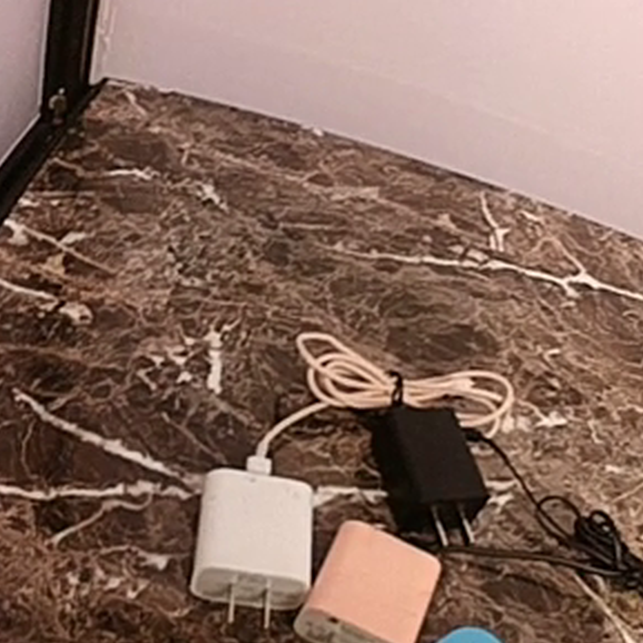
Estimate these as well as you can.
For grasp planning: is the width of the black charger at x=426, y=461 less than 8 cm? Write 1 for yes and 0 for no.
1
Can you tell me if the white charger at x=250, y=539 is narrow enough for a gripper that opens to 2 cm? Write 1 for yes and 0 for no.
0
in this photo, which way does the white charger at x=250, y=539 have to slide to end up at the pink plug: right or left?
Right
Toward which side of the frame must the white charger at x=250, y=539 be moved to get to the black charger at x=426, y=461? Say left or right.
Right
